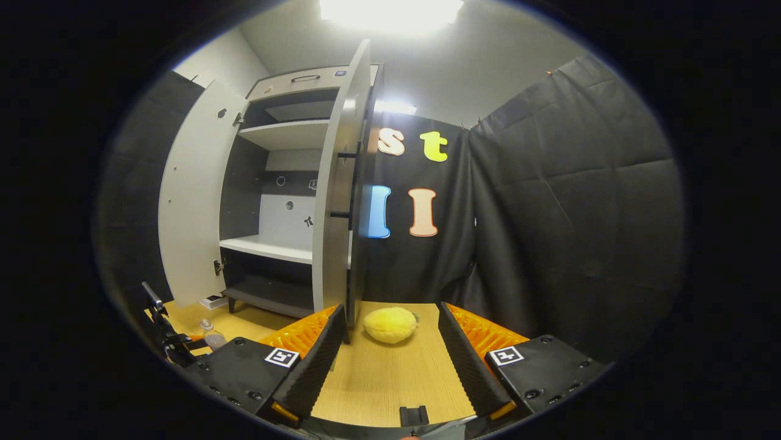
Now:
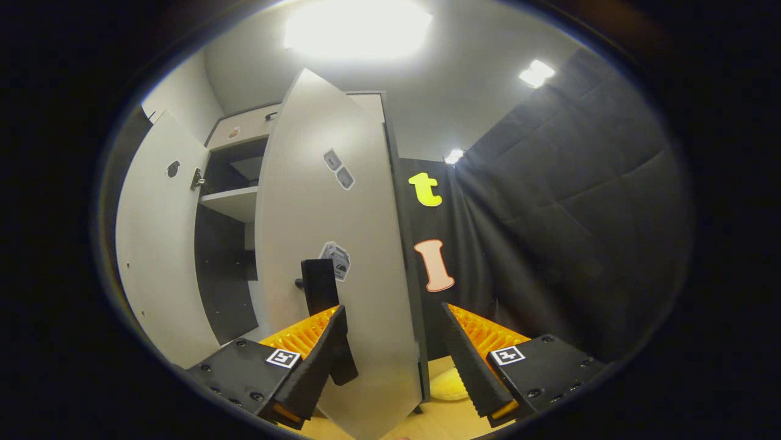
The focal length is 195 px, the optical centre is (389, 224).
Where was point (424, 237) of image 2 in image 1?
[420, 185]
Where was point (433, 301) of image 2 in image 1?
[412, 243]
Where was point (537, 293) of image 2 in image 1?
[508, 263]
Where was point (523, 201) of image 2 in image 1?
[515, 171]
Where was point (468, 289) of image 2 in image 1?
[450, 243]
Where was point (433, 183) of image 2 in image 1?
[443, 142]
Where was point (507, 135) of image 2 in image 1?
[517, 109]
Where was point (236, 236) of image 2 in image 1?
[260, 160]
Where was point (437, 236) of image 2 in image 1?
[432, 187]
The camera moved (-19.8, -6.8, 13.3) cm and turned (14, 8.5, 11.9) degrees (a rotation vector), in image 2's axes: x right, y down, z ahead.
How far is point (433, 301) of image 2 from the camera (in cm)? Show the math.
Match in image 1: (412, 243)
Lens distortion: too large to triangulate
Depth: about 88.9 cm
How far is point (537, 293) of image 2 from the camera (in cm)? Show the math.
Match in image 1: (508, 263)
Lens distortion: too large to triangulate
Depth: about 67.7 cm
